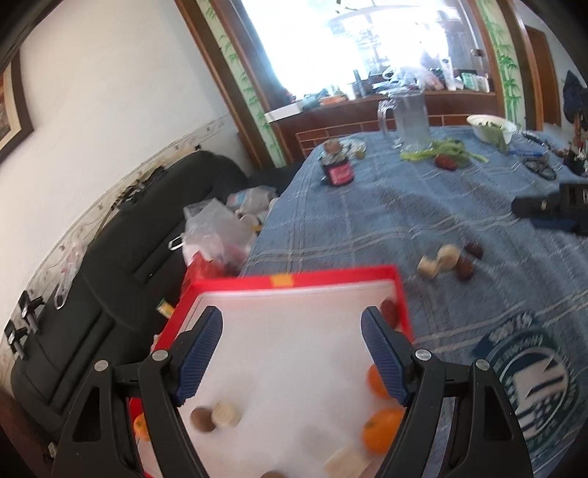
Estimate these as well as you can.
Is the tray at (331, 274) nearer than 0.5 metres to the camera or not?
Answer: yes
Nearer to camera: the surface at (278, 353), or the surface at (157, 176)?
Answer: It's the surface at (278, 353).
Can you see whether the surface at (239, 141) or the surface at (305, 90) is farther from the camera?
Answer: The surface at (239, 141) is the more distant one.
